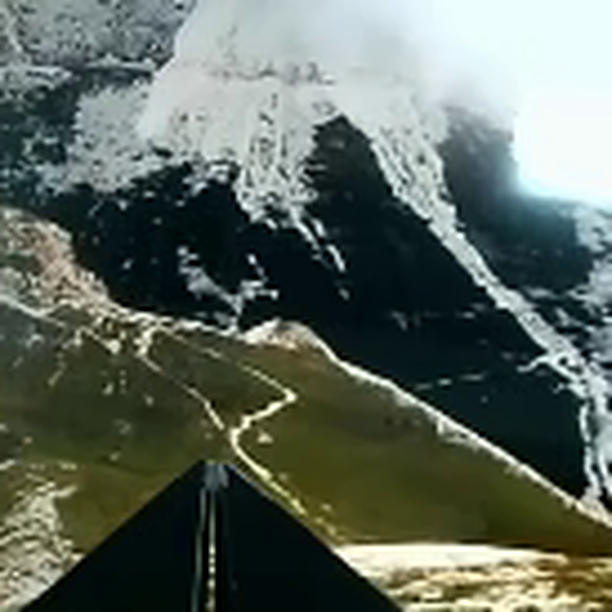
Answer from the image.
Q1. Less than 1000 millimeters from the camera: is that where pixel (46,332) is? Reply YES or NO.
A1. YES

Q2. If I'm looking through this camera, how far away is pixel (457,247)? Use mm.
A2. 414

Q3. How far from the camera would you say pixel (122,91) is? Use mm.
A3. 464

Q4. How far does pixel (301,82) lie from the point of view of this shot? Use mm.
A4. 445

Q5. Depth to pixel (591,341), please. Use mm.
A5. 397

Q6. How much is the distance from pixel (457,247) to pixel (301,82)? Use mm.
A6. 100

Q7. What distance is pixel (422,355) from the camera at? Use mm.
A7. 405

